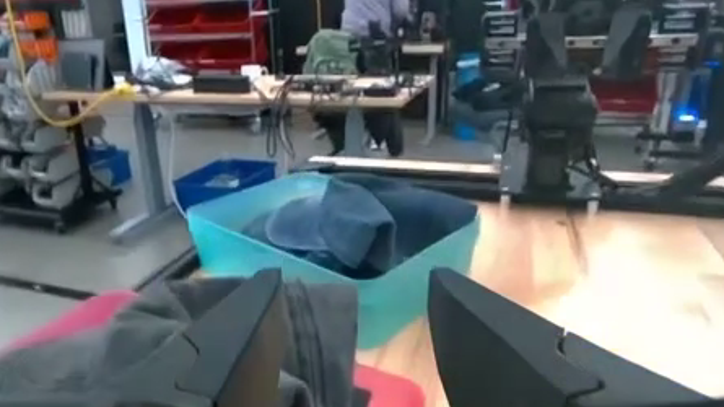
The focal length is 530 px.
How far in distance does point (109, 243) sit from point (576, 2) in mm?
2945

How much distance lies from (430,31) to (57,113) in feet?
11.400

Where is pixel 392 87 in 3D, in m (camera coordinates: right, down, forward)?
(0.128, -0.510, 2.335)

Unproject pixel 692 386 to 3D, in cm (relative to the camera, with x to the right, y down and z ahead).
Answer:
(23.5, 13.1, 39.8)

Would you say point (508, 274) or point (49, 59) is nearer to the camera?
point (508, 274)

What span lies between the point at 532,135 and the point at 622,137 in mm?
4197

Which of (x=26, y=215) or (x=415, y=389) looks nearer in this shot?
(x=415, y=389)

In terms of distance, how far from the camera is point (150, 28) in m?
5.302

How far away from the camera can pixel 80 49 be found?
267.3 cm

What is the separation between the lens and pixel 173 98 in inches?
96.21

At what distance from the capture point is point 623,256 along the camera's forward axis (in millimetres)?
599

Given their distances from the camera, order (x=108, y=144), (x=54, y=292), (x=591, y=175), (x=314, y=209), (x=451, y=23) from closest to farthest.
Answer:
(x=314, y=209) → (x=591, y=175) → (x=54, y=292) → (x=108, y=144) → (x=451, y=23)

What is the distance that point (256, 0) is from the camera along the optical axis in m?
5.234

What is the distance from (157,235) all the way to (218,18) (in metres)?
3.021

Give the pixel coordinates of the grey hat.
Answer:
[111,345]

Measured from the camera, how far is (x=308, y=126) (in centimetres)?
392.4

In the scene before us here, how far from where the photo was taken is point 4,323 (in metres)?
2.088

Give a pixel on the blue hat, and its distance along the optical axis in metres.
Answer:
(337,223), 0.451 metres

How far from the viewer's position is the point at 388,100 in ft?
7.150
